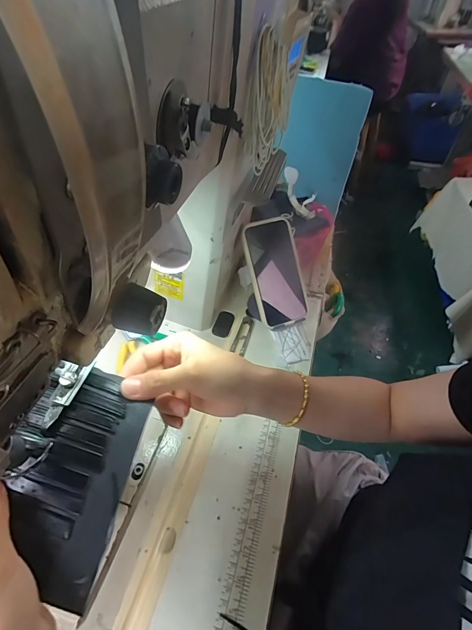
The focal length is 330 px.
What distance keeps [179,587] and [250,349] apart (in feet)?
0.982

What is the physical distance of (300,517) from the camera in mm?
510

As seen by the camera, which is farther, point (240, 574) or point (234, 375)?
point (240, 574)

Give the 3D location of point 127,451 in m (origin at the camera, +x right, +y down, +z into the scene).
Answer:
(-0.077, 0.097, 0.232)

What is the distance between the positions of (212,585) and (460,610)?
220mm

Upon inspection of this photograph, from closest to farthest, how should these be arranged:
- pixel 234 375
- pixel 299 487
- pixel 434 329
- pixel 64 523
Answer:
pixel 64 523 < pixel 234 375 < pixel 299 487 < pixel 434 329

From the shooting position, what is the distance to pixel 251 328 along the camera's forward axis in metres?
0.538

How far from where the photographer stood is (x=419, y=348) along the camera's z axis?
1.479m

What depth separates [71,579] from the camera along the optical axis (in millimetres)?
193

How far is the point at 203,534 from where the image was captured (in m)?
0.349

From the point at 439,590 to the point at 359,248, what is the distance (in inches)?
75.54

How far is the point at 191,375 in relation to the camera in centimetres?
25.4

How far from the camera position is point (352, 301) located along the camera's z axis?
1.719 meters

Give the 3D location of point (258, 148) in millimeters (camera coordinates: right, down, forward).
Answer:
(21, -156, 306)

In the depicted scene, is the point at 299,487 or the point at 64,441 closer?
the point at 64,441

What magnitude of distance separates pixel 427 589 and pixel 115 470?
0.742 ft

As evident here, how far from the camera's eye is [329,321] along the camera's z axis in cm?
66.3

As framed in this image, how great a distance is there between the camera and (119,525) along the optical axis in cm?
34.2

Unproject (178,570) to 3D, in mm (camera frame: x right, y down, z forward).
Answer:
(-58, 256, 328)

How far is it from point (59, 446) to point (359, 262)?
190.0cm

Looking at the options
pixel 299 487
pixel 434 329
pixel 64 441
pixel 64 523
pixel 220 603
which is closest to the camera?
pixel 64 523

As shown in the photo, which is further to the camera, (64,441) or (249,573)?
(249,573)

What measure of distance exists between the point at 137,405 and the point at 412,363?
144.5 cm
